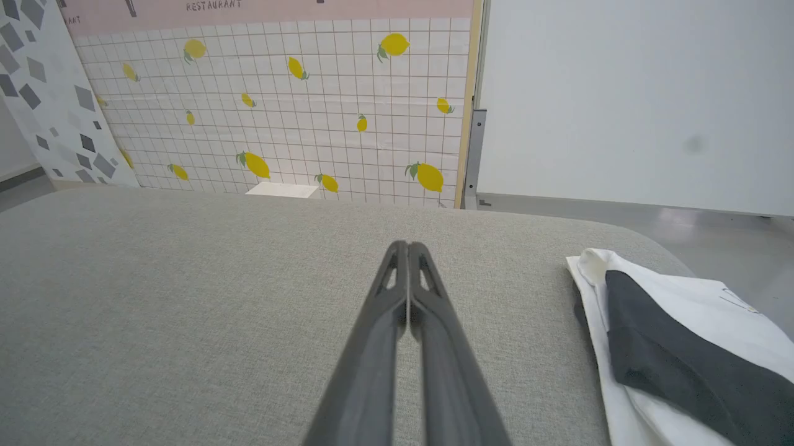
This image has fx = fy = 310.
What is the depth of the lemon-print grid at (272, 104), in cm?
89.2
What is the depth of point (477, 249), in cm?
36.0
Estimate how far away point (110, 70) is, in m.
0.92
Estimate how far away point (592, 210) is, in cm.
101.3
